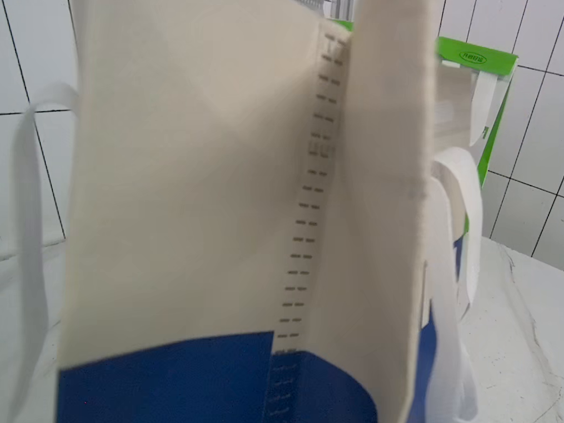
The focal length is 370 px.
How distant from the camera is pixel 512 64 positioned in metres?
0.44

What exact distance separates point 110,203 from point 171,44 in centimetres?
2.7

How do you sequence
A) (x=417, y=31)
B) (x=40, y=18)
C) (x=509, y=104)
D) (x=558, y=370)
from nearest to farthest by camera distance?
(x=417, y=31), (x=558, y=370), (x=40, y=18), (x=509, y=104)

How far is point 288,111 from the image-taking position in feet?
0.27

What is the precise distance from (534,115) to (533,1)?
0.499ft

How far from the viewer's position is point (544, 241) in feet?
1.88

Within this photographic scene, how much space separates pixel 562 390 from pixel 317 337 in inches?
14.54

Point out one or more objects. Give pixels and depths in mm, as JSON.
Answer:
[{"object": "side gusset", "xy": [302, 205], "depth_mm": 94}]

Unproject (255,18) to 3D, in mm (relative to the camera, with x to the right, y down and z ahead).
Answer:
(-4, -33, 75)

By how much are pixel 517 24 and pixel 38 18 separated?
616mm

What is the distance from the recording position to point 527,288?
46.4 cm

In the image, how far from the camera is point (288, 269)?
98 mm

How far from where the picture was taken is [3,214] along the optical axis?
0.51 m

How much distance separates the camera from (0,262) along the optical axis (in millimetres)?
468

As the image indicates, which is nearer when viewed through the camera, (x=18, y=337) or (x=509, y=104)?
(x=18, y=337)

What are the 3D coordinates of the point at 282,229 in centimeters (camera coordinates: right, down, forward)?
(0.1, 0.4, 9.4)

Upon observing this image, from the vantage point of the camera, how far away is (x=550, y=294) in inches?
17.80

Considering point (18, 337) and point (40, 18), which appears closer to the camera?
point (18, 337)
